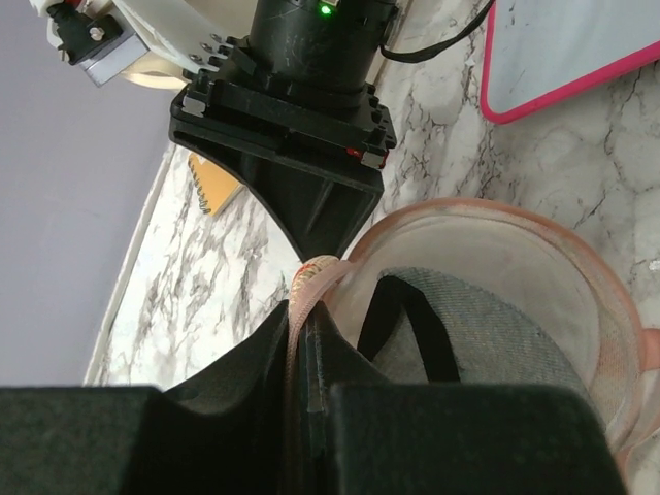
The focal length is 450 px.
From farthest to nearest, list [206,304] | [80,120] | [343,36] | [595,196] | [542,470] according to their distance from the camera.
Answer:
[80,120]
[206,304]
[595,196]
[343,36]
[542,470]

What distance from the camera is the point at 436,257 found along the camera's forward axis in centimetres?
18.1

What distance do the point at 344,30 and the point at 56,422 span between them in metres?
0.179

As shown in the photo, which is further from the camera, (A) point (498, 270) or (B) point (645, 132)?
(B) point (645, 132)

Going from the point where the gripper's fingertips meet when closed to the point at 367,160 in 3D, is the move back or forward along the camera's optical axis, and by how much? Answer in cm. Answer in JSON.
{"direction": "forward", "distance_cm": 5.1}

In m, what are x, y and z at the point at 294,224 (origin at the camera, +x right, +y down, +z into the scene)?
(-0.019, -0.012, 0.236)

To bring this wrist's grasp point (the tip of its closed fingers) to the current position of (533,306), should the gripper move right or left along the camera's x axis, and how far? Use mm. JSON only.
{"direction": "right", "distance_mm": 94}

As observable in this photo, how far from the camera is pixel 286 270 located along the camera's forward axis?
42.1 cm

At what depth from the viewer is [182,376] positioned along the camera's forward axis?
49.2 cm

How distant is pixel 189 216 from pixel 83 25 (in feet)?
1.218

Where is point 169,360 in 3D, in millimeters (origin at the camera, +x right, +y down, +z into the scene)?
(-187, 132, 514)

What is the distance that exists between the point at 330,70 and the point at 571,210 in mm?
180

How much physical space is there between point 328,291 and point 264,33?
4.51 inches

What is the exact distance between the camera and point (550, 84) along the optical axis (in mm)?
247

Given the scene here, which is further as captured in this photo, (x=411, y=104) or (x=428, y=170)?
(x=411, y=104)

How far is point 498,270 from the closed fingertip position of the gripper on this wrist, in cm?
8.5

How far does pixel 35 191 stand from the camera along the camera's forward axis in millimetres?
544

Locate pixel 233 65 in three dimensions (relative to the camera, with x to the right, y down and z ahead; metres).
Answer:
(-0.042, -0.078, 0.192)

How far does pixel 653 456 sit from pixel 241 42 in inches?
11.31

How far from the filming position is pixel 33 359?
1.964 feet

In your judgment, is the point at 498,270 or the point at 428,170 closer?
the point at 498,270

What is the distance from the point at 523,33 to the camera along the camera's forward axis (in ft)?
0.901

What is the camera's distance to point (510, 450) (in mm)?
31

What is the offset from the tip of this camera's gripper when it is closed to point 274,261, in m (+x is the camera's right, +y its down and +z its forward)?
(-0.043, -0.007, 0.285)

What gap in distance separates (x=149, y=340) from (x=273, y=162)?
0.423 m

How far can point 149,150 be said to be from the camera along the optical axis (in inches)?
24.72

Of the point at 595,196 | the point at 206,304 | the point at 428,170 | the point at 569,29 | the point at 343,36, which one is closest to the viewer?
the point at 343,36
